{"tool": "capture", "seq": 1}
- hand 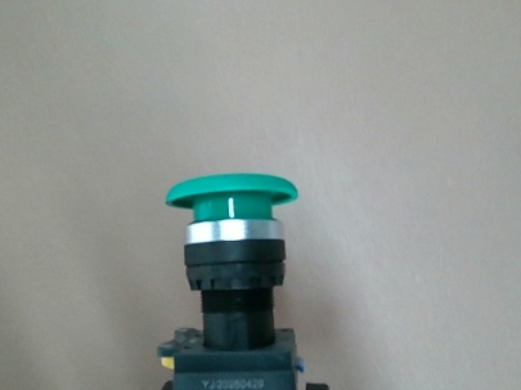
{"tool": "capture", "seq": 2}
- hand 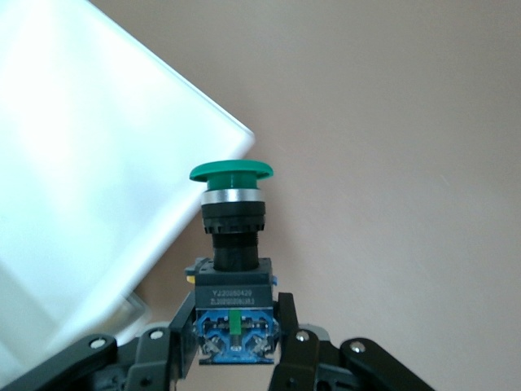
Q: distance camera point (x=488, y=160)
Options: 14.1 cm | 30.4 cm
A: 30.4 cm
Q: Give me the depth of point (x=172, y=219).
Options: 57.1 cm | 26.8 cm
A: 26.8 cm
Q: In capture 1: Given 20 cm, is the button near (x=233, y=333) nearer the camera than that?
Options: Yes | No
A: Yes
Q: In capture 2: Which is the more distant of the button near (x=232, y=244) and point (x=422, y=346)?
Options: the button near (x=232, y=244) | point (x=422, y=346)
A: point (x=422, y=346)
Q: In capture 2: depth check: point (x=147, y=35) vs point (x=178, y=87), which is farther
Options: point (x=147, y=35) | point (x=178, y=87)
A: point (x=147, y=35)
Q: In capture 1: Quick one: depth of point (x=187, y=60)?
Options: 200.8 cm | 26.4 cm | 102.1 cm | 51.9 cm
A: 26.4 cm
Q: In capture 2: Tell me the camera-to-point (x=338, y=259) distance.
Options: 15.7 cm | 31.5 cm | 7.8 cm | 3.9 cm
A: 31.5 cm
